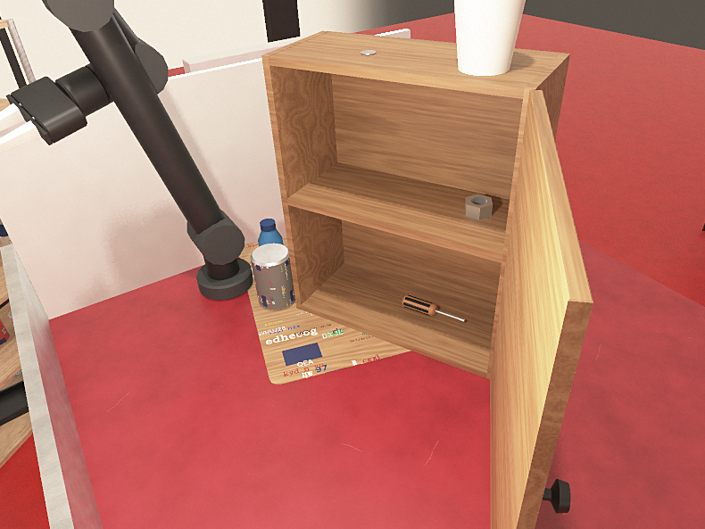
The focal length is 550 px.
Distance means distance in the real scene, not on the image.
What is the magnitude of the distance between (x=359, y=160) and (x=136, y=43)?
40.3 centimetres

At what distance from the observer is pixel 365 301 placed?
1051 millimetres

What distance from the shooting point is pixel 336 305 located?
104.4cm

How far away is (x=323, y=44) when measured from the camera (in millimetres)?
830

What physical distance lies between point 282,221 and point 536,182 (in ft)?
3.627

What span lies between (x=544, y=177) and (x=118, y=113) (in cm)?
101.3

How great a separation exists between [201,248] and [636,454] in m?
0.775

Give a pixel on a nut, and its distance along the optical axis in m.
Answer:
(478, 206), 0.826 m

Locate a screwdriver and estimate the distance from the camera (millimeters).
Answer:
(425, 307), 998 millimeters

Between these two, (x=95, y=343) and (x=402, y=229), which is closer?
(x=402, y=229)

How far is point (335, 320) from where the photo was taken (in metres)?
1.020

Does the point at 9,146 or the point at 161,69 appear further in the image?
the point at 161,69

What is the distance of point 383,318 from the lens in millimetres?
1006

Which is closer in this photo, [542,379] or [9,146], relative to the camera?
[542,379]

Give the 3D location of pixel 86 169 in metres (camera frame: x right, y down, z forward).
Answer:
(-0.577, -0.205, 1.200)

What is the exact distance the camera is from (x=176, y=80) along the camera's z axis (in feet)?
3.979

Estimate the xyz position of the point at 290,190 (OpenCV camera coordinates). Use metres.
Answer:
(-0.103, -0.123, 0.921)

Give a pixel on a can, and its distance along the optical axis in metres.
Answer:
(273, 276), 1.009 metres

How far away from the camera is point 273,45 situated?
107.47 inches

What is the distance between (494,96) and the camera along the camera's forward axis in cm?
80.6
